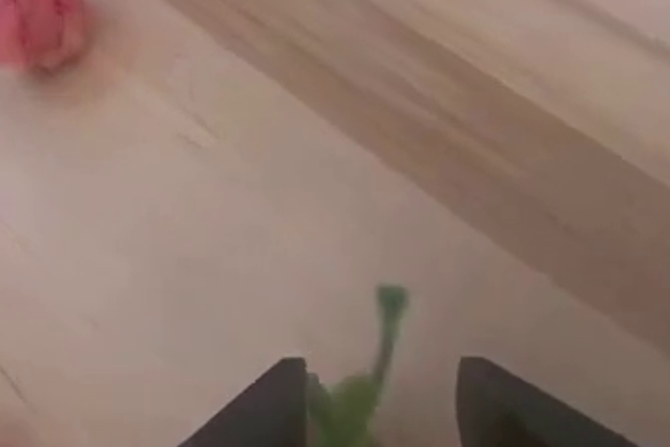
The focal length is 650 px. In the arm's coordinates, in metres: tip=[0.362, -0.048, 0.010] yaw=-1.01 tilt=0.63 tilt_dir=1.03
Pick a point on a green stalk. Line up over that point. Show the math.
Green stalk: at (351, 440)
Going straight down, the gripper lands at: (415, 376)
Offset right in the image ≈ -0.013 m
Offset up in the image ≈ -0.013 m
Image right, in the arm's axes = (cos(yaw), sin(yaw)) = (cos(-1.01), sin(-1.01)) = (0.532, -0.847)
Image up, in the arm's axes = (-sin(yaw), cos(yaw)) = (0.847, 0.532)
Move = offset right × image right + offset up × image up = -0.013 × (0.532, -0.847) + (-0.013) × (0.847, 0.532) = (-0.018, 0.004) m
New position = tip + move = (0.362, -0.048) + (-0.018, 0.004) = (0.344, -0.044) m
Length of the move = √((-0.018)² + 0.004²) = 0.018 m
Lined up before the move (within 0.02 m)? 0.018 < 0.02, so yes
